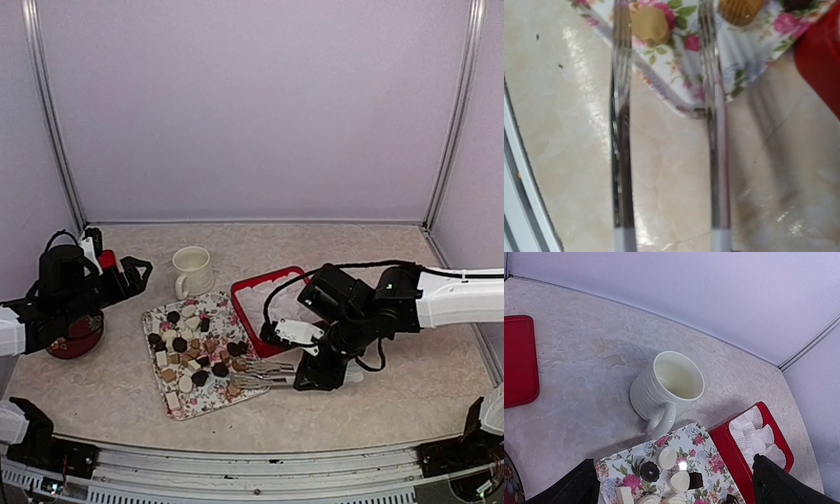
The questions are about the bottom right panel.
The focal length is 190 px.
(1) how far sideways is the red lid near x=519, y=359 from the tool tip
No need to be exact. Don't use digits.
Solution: twenty-four centimetres to the left
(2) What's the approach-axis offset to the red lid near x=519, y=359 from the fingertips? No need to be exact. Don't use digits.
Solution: fifteen centimetres
